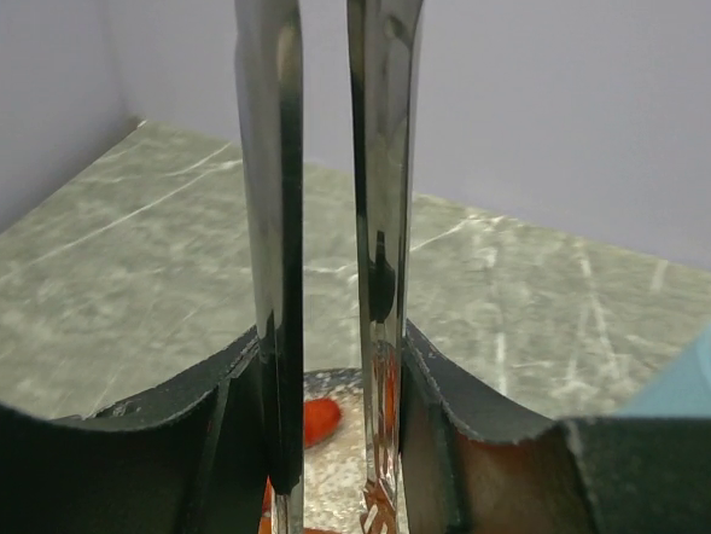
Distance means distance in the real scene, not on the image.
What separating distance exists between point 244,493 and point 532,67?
1.448 ft

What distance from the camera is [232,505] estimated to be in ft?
0.29

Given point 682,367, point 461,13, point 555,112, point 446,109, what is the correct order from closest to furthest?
point 682,367
point 461,13
point 555,112
point 446,109

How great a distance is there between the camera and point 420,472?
0.285ft

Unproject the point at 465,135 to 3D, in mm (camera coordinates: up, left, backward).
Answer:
(136, -114, -489)

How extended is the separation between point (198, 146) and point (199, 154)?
0.050 ft

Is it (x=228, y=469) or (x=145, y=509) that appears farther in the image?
(x=228, y=469)

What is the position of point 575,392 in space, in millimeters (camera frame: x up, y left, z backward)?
(-101, -178, -379)

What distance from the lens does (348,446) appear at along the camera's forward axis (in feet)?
1.05

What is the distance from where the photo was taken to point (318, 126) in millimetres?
534

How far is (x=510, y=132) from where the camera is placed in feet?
1.55

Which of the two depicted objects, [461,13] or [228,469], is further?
[461,13]

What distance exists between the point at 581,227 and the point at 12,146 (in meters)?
0.59

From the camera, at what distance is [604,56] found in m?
0.40

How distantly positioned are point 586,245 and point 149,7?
535 mm

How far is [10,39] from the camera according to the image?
430 mm

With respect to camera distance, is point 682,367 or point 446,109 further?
point 446,109

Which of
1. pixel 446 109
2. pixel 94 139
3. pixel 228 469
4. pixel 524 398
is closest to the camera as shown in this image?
pixel 228 469

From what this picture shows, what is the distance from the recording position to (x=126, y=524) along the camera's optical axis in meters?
0.06

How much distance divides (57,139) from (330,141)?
0.969 ft

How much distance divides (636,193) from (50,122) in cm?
61.1

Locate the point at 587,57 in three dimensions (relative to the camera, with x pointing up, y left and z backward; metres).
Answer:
(0.183, -0.202, -0.409)

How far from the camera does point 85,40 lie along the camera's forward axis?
1.670ft
